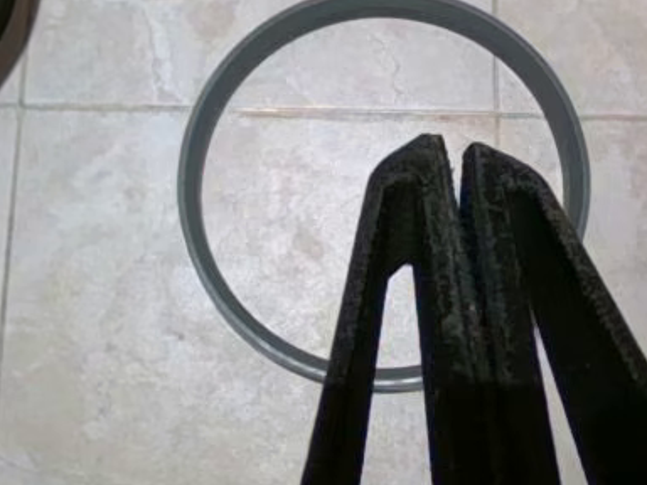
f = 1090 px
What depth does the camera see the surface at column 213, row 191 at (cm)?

67.6

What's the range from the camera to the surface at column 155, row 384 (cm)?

65.4

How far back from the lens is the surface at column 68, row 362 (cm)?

65.8

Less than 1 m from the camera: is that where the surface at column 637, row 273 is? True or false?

true

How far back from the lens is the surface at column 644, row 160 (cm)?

67.3

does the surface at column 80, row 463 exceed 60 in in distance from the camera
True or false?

false

